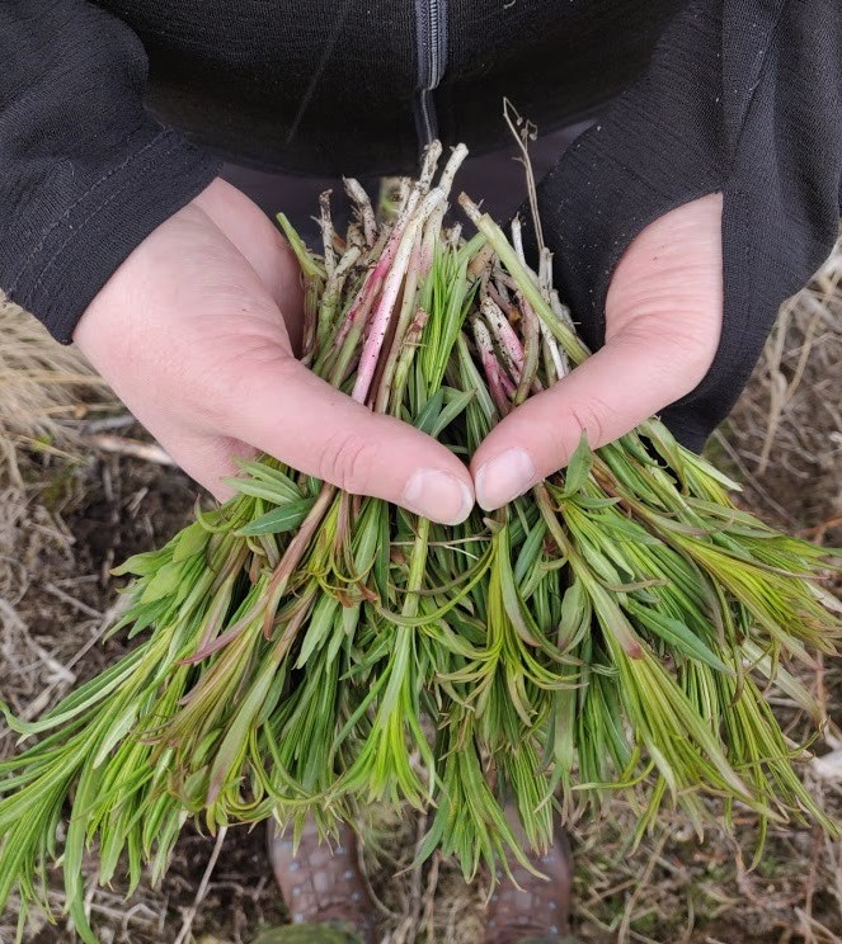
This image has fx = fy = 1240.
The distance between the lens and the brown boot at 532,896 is 129 centimetres.
